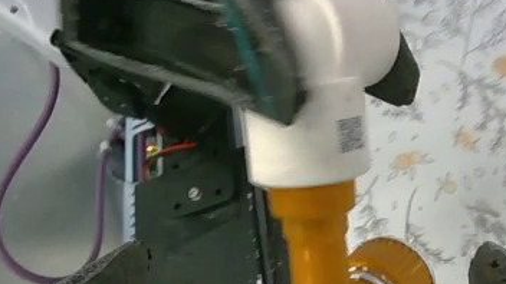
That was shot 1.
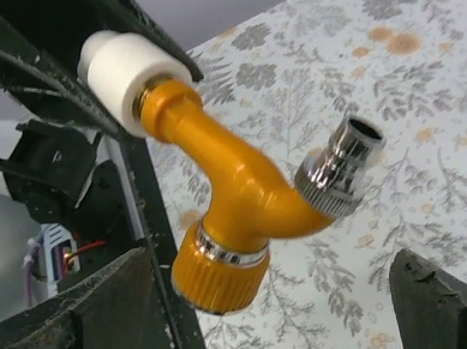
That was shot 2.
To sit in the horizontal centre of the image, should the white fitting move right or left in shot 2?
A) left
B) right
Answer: B
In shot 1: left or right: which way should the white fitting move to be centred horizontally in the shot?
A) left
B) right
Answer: A
